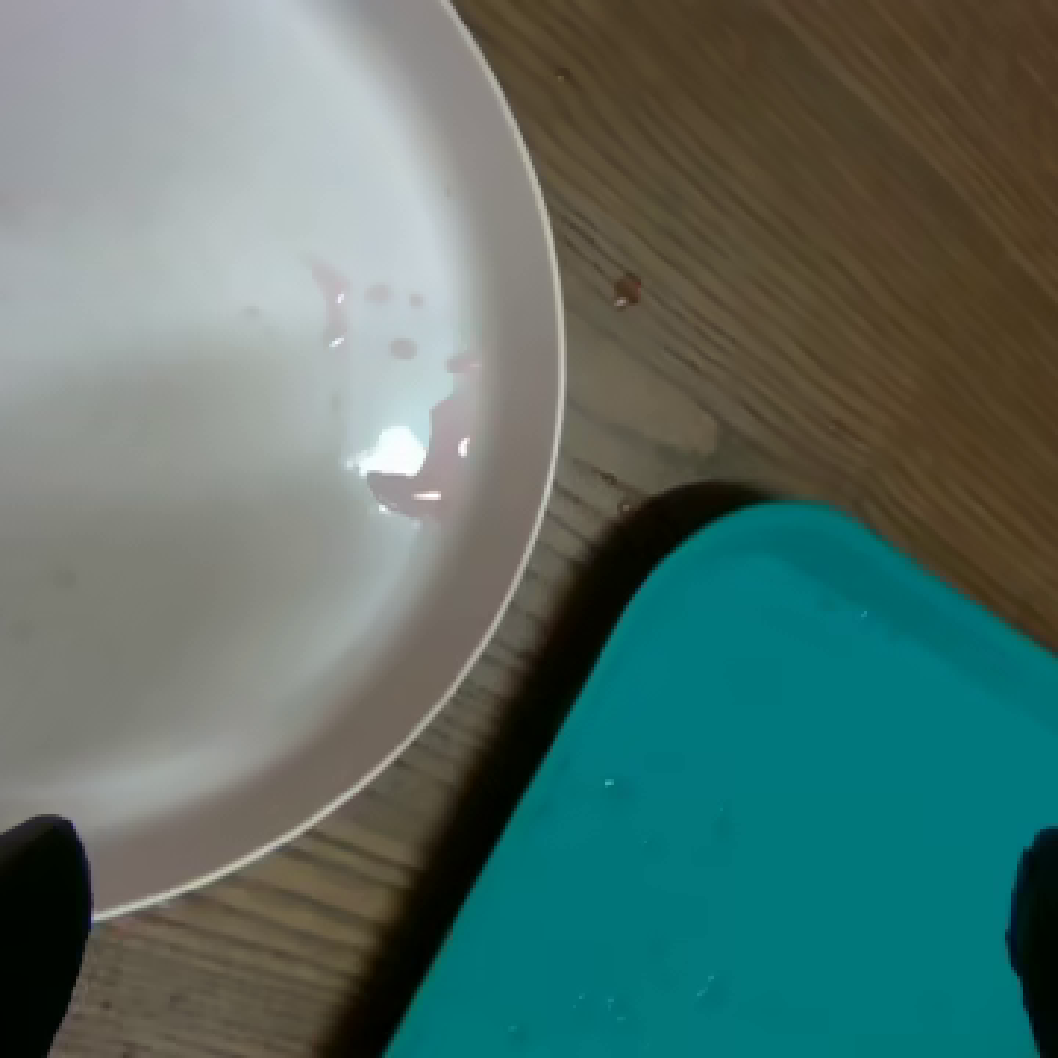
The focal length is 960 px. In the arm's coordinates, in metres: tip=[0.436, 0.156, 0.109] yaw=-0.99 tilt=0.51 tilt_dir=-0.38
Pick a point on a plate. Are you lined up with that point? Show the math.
Plate: at (86, 357)
Where the gripper would land: (320, 614)
Gap right in the image ≈ -0.039 m
Gap up in the image ≈ 0.051 m
Image right, in the arm's axes = (cos(yaw), sin(yaw)) = (cos(-0.99), sin(-0.99)) = (0.549, -0.836)
Image up, in the arm's axes = (-sin(yaw), cos(yaw)) = (0.836, 0.549)
Move = gap right · image right + gap up · image up = -0.039 · (0.549, -0.836) + 0.051 · (0.836, 0.549) = (0.021, 0.061) m
New position = tip + move = (0.436, 0.156) + (0.021, 0.061) = (0.457, 0.217) m
Distance to move = √(0.021² + 0.061²) = 0.065 m
Lined up (within 0.02 m)? 0.065 ≥ 0.02, so no
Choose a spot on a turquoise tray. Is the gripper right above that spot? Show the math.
Turquoise tray: at (830, 745)
Where the gripper would land: (320, 614)
Gap right in the image ≈ 0.140 m
Gap up in the image ≈ -0.054 m
Image right, in the arm's axes = (cos(yaw), sin(yaw)) = (cos(-0.99), sin(-0.99)) = (0.549, -0.836)
Image up, in the arm's axes = (-sin(yaw), cos(yaw)) = (0.836, 0.549)
Move = gap right · image right + gap up · image up = 0.140 · (0.549, -0.836) + (-0.054) · (0.836, 0.549) = (0.032, -0.147) m
New position = tip + move = (0.436, 0.156) + (0.032, -0.147) = (0.468, 0.009) m
Distance to move = √(0.032² + (-0.147)²) = 0.150 m
Lined up (within 0.02 m)? 0.150 ≥ 0.02, so no
